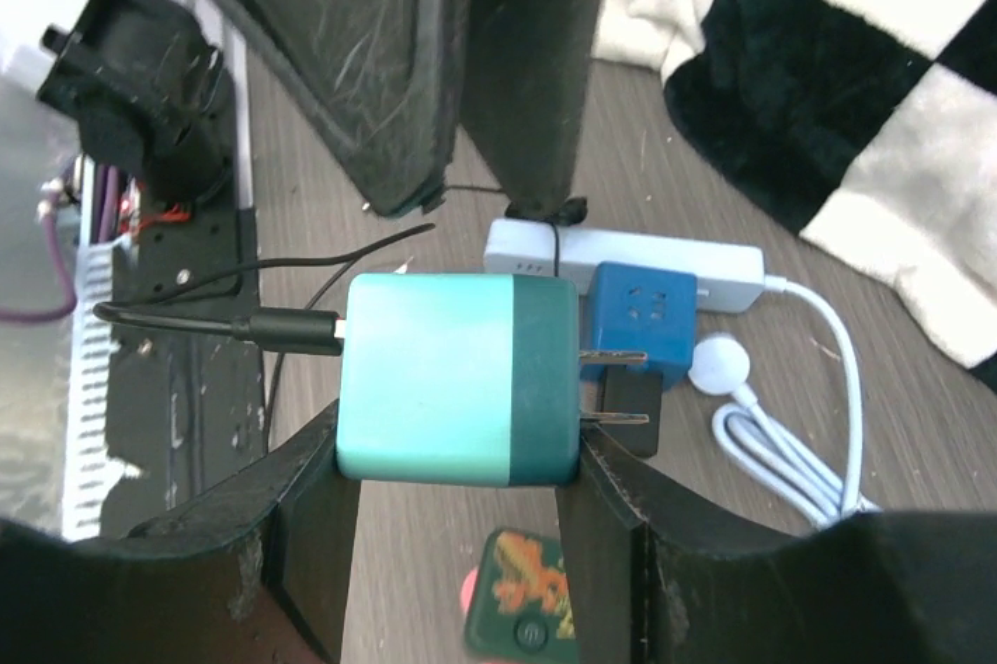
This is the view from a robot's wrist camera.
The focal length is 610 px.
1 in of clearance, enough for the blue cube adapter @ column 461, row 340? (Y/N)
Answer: N
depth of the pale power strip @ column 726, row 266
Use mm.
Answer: 368 mm
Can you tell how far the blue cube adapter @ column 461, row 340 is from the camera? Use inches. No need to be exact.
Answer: 4 in
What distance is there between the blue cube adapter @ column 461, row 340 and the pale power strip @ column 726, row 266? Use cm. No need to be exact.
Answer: 30 cm
